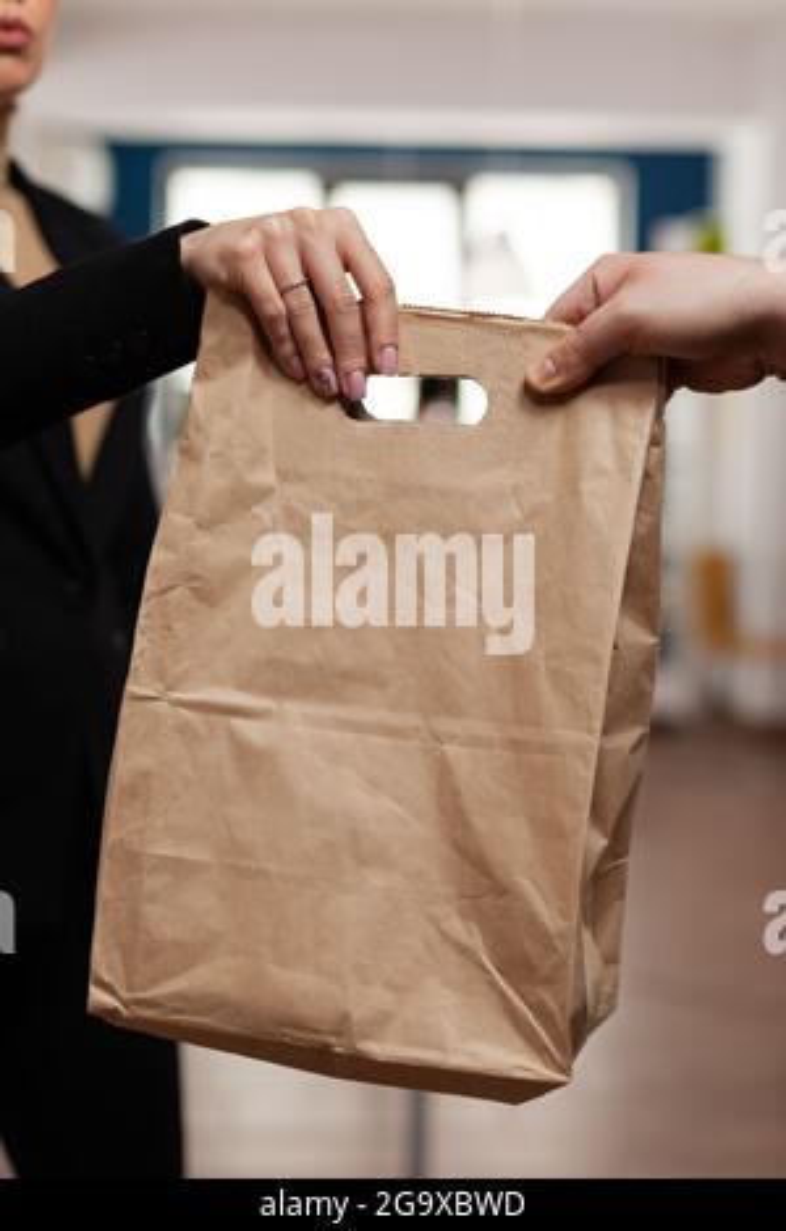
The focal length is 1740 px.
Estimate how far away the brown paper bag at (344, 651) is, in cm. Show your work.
Edge pixels: (430, 307), (334, 1076)
Physical size ≈ 38.1 cm
Size in pixels = √((430 - 334)² + (1076 - 307)²) = 775 px
Depth = focal length × physical size / size in pixels = 1740 × 38.1 / 775 = 85.5 cm
